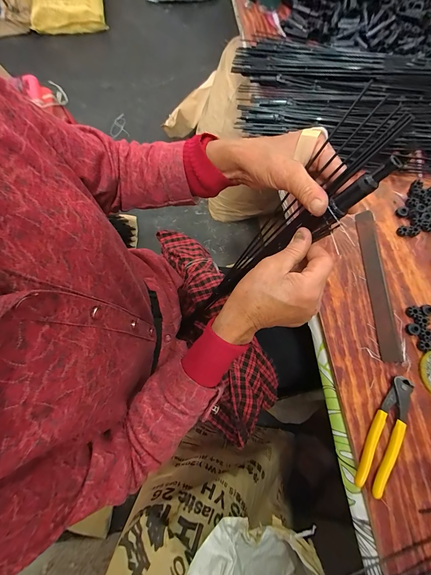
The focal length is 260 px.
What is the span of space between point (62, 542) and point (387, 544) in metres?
1.168

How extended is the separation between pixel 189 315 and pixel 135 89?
1.986 meters

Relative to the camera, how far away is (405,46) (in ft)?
1.947

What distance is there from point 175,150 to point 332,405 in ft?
1.467

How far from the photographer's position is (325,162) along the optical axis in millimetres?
267

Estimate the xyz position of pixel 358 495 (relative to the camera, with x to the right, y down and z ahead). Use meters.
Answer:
(0.210, 0.304, 0.373)

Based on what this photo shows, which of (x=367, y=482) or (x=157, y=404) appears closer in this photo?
(x=157, y=404)

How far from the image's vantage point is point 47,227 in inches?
8.11

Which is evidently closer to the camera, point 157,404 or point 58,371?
point 58,371

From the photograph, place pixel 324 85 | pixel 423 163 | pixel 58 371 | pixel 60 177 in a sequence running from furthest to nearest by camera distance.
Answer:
pixel 324 85
pixel 423 163
pixel 60 177
pixel 58 371

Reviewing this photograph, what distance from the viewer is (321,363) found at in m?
0.433

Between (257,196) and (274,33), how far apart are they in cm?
55.1

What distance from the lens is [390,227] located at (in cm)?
48.1

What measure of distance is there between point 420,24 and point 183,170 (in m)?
0.756

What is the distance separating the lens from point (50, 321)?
194 mm

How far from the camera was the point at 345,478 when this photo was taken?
0.384 metres

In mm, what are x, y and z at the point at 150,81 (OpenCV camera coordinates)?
(-462, -1468, 1818)

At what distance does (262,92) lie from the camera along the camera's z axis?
0.591 m

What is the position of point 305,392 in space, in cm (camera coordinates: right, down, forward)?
(37.3, 43.3, 105.4)

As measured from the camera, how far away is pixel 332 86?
0.568 m

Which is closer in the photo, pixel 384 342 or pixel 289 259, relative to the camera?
pixel 289 259

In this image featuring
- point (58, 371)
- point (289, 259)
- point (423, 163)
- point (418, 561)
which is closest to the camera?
point (58, 371)

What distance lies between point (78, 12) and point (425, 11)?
2455mm
